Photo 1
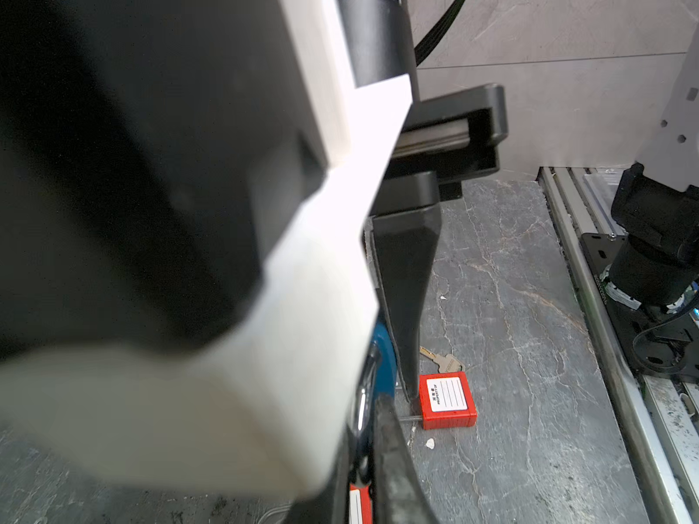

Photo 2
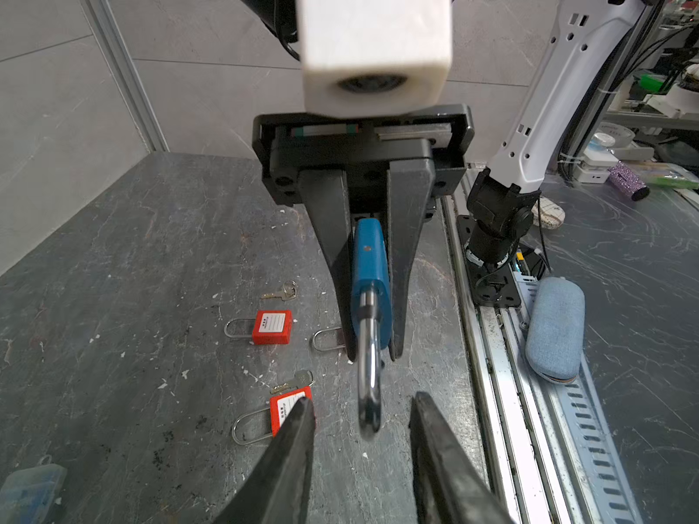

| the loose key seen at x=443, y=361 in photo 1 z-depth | 30.5 centimetres. |
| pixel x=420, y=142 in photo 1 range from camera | 8.6 centimetres. |
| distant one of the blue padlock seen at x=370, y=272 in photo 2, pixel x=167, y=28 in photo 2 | Pixel x=167, y=28 in photo 2. |
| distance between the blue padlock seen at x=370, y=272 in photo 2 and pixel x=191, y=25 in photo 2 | 75.9 centimetres. |
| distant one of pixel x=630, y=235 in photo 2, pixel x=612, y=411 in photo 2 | Pixel x=630, y=235 in photo 2. |
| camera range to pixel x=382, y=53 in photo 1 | 7.7 centimetres. |
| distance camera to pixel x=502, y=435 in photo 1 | 25.1 centimetres. |
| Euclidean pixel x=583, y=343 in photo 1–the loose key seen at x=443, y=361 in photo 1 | 14.6 centimetres. |
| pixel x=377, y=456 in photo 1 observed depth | 6.9 centimetres. |
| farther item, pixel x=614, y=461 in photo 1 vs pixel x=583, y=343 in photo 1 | Pixel x=583, y=343 in photo 1. |
